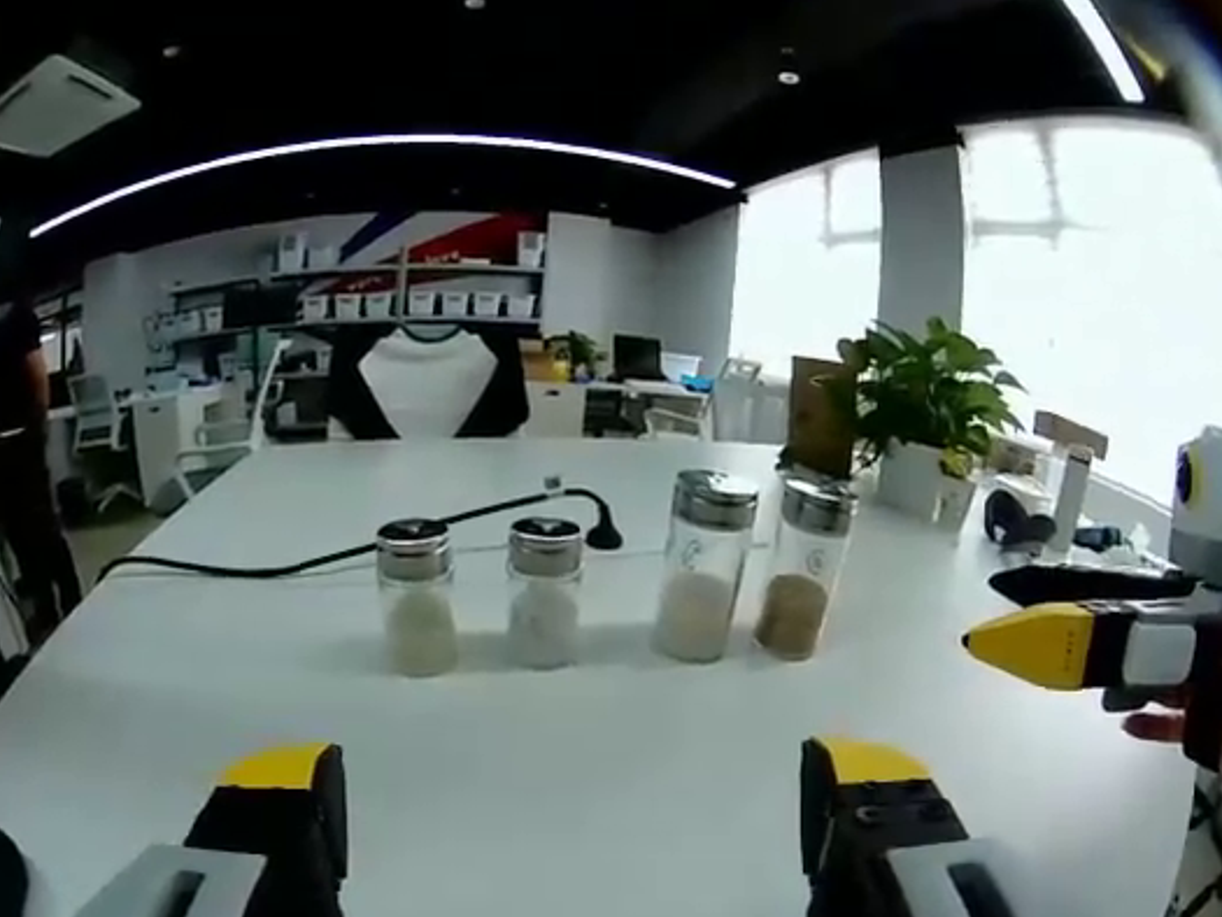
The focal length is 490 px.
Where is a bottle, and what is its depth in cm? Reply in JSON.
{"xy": [713, 513], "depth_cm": 28.5}
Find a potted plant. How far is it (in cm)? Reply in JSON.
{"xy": [925, 399], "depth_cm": 67.1}
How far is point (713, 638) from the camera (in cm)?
31.7
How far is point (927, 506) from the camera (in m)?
0.71
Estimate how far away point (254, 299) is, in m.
2.63
